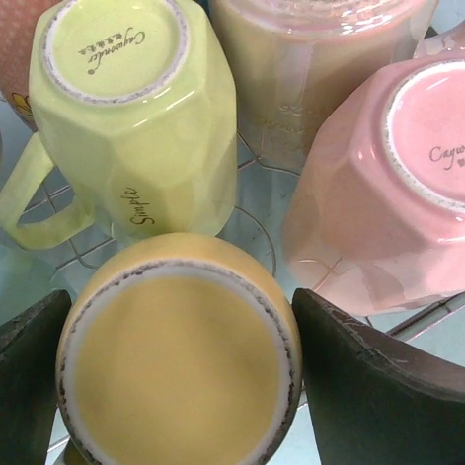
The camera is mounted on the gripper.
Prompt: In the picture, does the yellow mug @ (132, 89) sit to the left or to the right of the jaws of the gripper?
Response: Left

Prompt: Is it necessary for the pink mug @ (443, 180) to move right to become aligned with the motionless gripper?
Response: Nope

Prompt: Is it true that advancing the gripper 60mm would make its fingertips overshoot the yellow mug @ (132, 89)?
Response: Yep

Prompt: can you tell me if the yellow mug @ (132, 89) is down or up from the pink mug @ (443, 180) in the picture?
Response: Up

